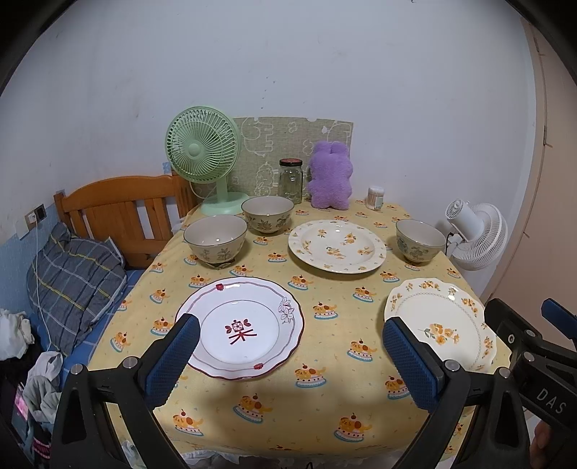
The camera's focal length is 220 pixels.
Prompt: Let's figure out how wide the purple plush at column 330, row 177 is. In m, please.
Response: 0.138

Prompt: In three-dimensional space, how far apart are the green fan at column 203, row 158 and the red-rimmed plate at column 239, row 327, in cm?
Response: 41.2

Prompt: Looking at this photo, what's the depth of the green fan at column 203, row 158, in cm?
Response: 48.5

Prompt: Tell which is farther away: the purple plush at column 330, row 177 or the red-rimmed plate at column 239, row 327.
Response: purple plush

